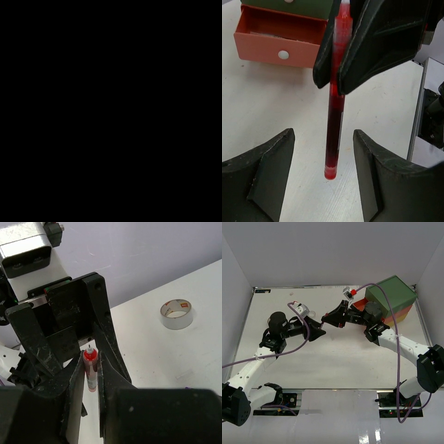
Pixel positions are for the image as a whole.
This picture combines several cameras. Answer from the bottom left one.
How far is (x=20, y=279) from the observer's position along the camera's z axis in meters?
0.17

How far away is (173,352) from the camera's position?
0.48m

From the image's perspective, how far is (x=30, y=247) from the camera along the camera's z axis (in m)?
0.14

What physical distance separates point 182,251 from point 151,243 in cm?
12.5

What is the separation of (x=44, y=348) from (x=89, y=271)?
0.55 meters

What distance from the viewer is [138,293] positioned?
2.467 feet

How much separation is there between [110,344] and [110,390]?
0.12m

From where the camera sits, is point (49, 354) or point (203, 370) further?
point (203, 370)

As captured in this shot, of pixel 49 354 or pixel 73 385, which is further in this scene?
pixel 49 354

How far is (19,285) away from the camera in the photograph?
16.9 centimetres

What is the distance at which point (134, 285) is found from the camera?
72.8cm

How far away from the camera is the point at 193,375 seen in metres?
0.42

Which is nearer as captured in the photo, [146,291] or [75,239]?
[75,239]

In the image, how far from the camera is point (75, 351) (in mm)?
224

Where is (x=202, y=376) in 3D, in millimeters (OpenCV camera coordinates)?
(204, 96, 412)

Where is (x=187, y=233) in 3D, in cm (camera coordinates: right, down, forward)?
(26.4, -34.1, 63.8)

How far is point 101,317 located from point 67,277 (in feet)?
0.18
